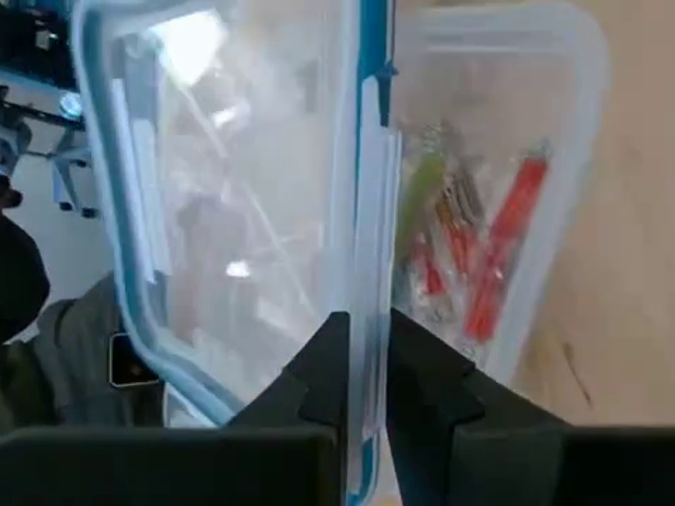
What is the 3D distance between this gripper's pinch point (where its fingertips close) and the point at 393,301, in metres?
0.14

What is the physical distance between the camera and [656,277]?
0.17 metres

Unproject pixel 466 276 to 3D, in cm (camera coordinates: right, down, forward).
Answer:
(6.0, 1.1, 21.6)

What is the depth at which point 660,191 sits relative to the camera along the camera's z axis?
0.17 meters

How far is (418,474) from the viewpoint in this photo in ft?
0.24

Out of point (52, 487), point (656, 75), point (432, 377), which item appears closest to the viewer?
point (52, 487)

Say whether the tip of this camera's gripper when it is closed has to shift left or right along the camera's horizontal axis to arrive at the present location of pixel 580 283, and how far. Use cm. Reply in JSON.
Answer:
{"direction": "right", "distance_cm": 8.9}

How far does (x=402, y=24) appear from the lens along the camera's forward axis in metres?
0.24

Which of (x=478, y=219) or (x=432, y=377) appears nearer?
(x=432, y=377)

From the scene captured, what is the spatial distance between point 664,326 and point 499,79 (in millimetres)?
121

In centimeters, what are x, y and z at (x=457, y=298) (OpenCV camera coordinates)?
(5.7, 2.2, 21.9)

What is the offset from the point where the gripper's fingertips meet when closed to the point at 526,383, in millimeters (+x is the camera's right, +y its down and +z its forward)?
(73, 37, 87)

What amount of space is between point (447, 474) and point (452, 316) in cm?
16.4

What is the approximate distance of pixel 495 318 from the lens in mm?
206

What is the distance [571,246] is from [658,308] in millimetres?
37

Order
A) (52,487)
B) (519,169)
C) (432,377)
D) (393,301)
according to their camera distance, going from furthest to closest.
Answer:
1. (393,301)
2. (519,169)
3. (432,377)
4. (52,487)

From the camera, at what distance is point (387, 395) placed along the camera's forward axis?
0.09m

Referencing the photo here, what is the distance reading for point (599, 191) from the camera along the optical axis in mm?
180

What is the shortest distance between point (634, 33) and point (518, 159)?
0.06 metres

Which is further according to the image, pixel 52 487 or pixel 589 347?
pixel 589 347

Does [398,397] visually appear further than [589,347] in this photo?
No

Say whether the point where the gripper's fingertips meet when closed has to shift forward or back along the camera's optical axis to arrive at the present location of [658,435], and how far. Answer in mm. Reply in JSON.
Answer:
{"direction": "back", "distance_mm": 74}

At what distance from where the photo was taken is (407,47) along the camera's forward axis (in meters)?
0.24

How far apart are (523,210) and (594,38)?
71 mm

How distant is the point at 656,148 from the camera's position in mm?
167

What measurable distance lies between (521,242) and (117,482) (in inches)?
7.57

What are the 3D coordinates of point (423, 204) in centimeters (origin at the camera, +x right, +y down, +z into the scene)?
(4.3, -2.4, 23.2)
